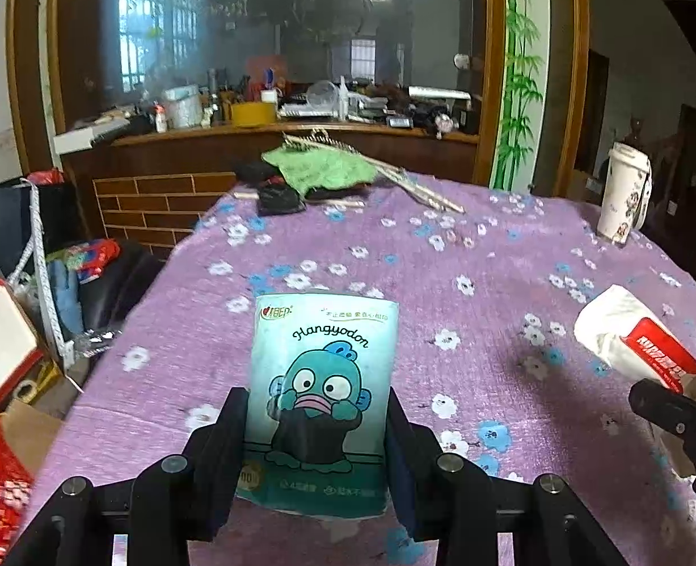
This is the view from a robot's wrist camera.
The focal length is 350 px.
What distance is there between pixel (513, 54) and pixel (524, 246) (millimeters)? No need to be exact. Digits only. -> 703
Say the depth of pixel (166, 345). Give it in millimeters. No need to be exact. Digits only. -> 237
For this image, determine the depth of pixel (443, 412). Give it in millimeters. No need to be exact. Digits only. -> 213
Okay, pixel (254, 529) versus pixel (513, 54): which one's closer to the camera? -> pixel (254, 529)
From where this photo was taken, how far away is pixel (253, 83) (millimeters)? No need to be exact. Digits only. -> 785
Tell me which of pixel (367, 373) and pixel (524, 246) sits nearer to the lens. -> pixel (367, 373)
